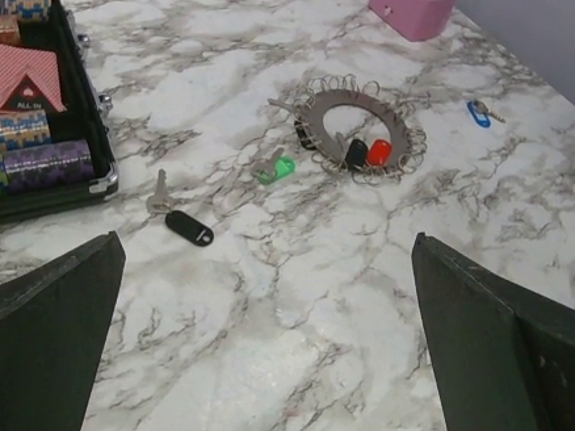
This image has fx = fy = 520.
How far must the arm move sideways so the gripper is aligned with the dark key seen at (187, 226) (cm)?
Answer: Something like 8.6 cm left.
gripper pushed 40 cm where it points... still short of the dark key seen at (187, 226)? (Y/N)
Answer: N
